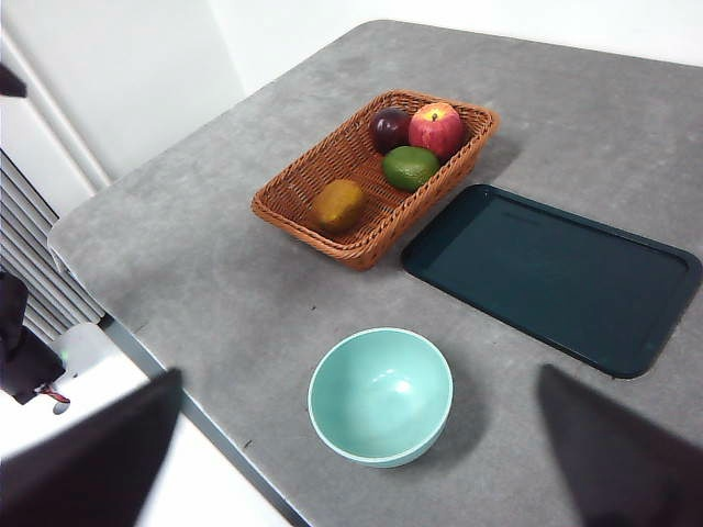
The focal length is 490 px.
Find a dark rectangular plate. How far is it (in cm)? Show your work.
Position in the image: (549, 275)
Opposite edges: (442, 210), (674, 326)
Span in the image = sqrt((674 - 442)^2 + (326 - 210)^2) = 259 px
Real span: about 26.9 cm
Distance from the camera = focal length * real span / span in the image = 490 * 26.9 / 259 = 50.9 cm
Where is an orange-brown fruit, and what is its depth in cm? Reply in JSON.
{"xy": [337, 203], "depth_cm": 58.8}
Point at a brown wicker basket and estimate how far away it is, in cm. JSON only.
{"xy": [317, 175], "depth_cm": 65.7}
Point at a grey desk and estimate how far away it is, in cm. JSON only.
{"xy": [219, 240], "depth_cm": 66.4}
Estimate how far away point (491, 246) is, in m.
0.553
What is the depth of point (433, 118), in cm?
61.7
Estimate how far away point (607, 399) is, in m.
0.102
